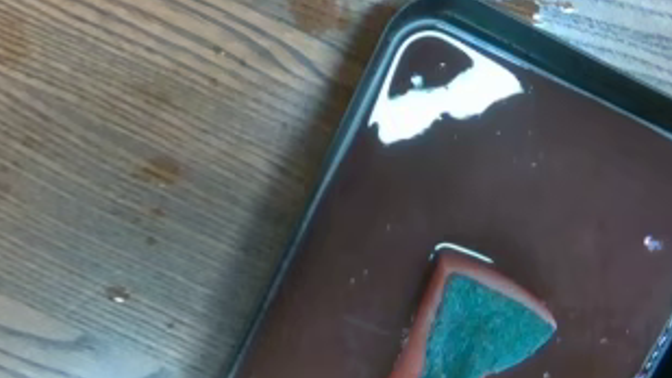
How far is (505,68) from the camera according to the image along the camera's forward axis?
11.85 inches

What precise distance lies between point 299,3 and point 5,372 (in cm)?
21.2

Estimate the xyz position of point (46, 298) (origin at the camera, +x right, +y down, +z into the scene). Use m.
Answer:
(-0.130, 0.049, 0.312)

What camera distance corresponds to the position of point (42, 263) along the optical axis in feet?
1.015

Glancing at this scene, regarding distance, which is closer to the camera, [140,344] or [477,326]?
[477,326]

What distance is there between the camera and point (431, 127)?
304 millimetres

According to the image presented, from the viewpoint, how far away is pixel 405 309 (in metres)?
0.316

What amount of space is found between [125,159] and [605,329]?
8.91 inches

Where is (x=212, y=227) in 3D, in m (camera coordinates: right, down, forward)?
(-0.055, 0.017, 0.310)

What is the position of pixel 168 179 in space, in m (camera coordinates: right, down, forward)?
(-0.073, -0.004, 0.306)

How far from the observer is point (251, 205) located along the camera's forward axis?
309mm

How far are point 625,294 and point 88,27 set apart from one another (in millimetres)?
262

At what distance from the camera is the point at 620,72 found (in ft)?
0.956

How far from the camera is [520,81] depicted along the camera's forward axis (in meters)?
0.302

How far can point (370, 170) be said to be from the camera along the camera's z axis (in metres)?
0.306

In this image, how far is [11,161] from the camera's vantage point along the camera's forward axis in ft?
0.990

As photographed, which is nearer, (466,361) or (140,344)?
(466,361)

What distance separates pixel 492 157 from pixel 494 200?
0.063ft

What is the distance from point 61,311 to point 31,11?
132 mm

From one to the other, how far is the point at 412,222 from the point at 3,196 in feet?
0.589
